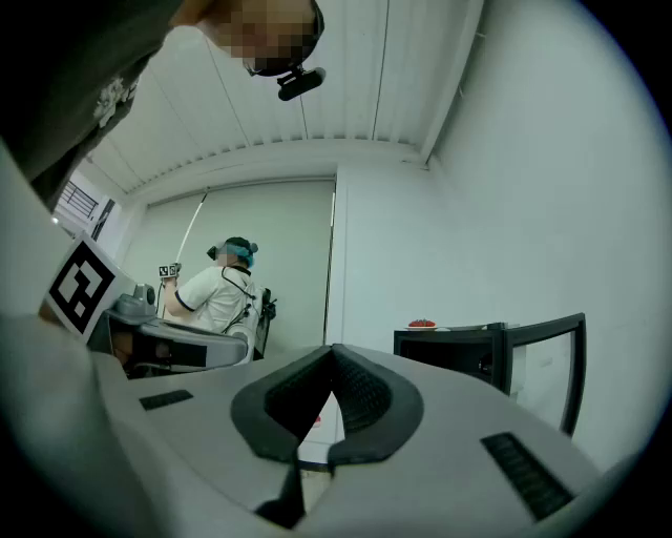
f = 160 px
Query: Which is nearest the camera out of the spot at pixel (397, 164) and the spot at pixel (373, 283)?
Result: spot at pixel (373, 283)
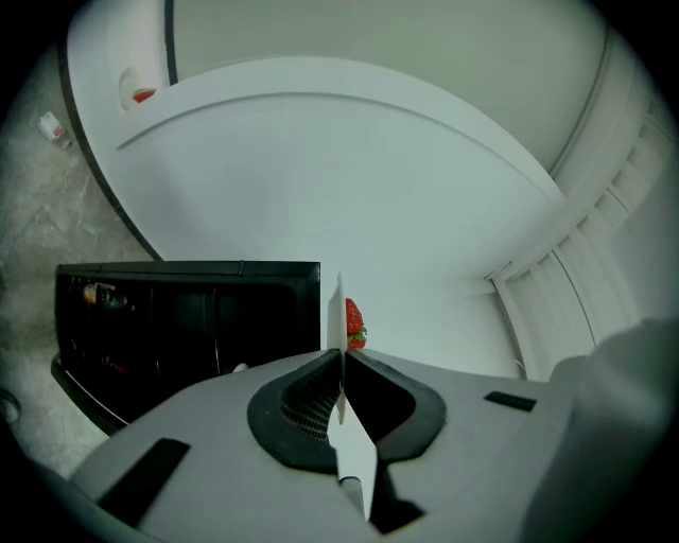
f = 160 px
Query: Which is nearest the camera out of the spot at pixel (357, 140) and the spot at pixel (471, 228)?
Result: spot at pixel (357, 140)
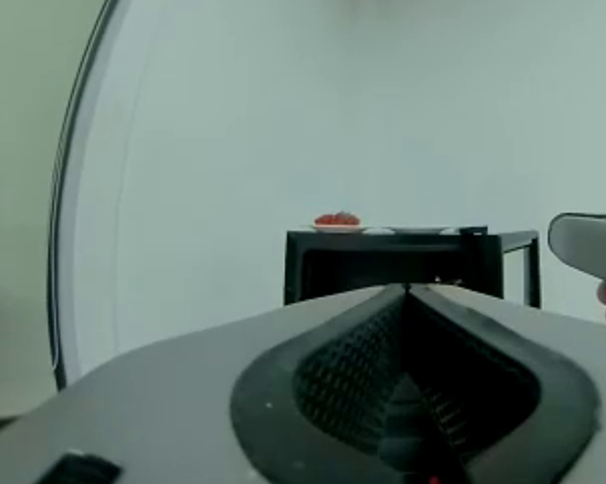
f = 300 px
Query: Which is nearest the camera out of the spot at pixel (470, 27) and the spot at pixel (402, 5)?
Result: spot at pixel (470, 27)
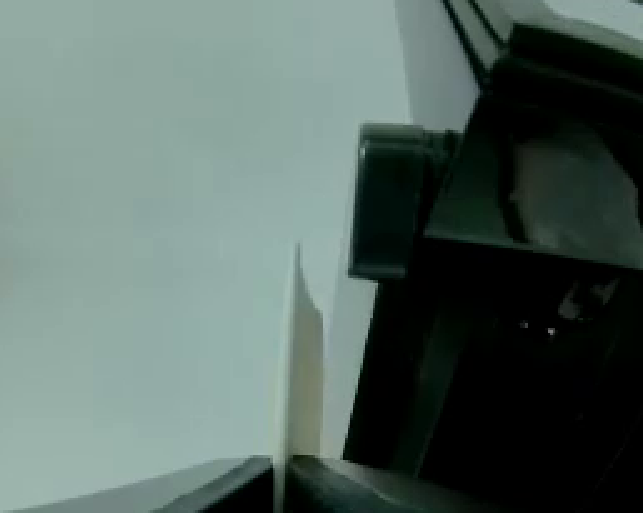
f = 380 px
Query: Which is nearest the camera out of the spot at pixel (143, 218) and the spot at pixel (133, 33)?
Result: spot at pixel (133, 33)
